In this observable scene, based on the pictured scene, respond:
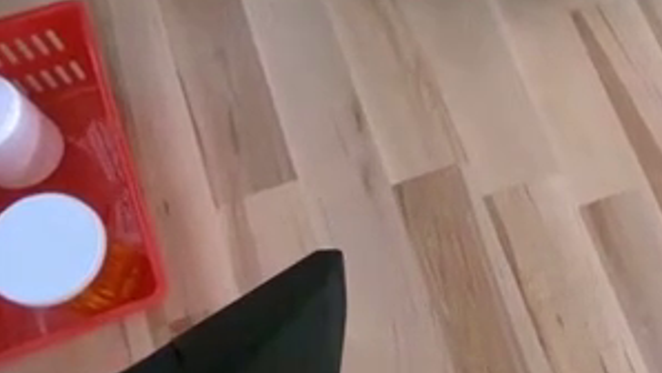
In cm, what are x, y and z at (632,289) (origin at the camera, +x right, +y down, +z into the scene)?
(15.5, 5.4, 35.5)

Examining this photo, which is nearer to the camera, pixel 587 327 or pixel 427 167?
pixel 587 327

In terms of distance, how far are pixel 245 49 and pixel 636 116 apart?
222 mm

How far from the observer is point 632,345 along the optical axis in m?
0.35

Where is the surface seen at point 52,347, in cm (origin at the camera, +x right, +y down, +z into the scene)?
(-12.7, 7.5, 37.0)

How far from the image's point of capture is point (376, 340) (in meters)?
0.36

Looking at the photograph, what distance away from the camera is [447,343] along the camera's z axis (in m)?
0.35

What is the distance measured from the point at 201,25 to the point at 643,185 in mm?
260

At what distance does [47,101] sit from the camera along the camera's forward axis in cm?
40.4

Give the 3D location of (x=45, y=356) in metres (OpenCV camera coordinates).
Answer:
(-0.130, 0.079, 0.370)

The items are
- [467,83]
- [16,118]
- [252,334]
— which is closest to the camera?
[252,334]

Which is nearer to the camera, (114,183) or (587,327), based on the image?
(587,327)

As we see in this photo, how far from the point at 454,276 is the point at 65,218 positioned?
0.18 meters

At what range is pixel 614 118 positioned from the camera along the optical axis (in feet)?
1.26

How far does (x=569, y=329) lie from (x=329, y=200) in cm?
13.9

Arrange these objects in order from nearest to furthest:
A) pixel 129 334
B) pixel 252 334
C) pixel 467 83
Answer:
pixel 252 334 < pixel 129 334 < pixel 467 83

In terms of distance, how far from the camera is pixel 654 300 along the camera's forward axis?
0.35 m

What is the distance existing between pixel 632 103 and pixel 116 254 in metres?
0.28

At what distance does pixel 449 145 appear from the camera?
38.5 cm

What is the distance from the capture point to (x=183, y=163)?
39.4cm

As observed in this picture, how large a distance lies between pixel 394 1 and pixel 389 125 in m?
0.08

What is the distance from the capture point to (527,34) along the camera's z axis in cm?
40.2
